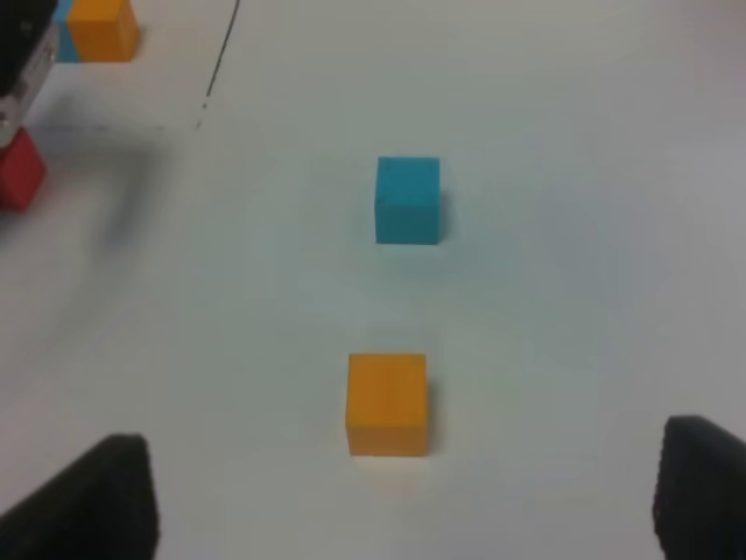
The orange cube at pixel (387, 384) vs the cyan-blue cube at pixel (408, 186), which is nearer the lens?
That's the orange cube.
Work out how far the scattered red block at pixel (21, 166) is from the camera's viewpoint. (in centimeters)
I'd estimate 41.7 cm.
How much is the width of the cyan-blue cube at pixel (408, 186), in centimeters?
3.5 cm wide.
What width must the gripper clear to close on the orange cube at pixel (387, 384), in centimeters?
About 3.6 cm across.
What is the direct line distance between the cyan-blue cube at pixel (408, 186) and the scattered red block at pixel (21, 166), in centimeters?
Somewhere around 22.6 cm.
